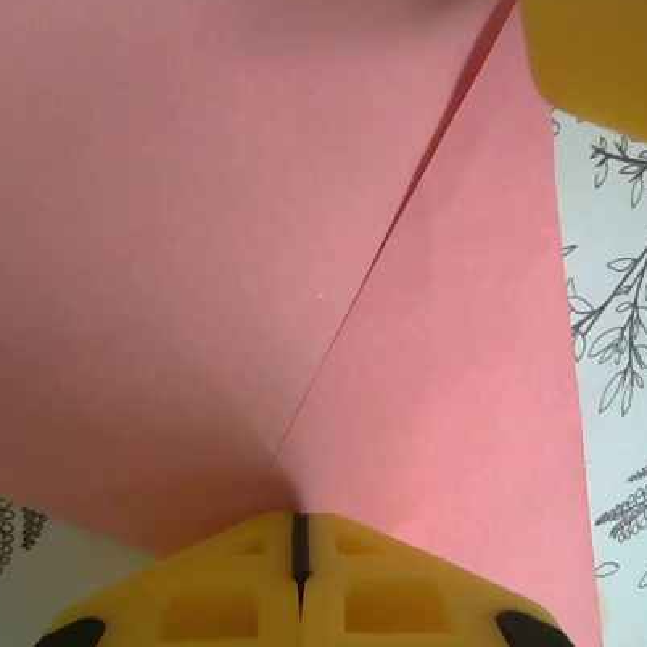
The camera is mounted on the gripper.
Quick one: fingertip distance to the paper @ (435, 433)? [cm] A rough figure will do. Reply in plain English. approx 3 centimetres
